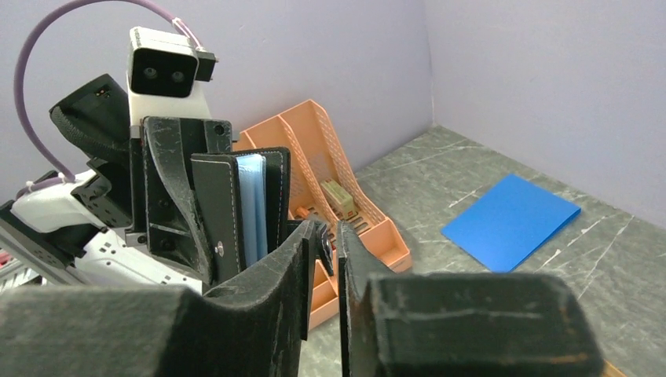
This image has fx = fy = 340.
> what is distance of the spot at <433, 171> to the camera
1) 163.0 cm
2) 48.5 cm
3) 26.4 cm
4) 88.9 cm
4
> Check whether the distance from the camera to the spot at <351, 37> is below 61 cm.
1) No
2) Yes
1
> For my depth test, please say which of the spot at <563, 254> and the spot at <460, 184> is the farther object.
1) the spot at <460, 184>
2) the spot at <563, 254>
1
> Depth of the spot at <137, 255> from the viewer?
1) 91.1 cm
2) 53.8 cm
2
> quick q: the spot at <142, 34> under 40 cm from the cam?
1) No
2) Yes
2
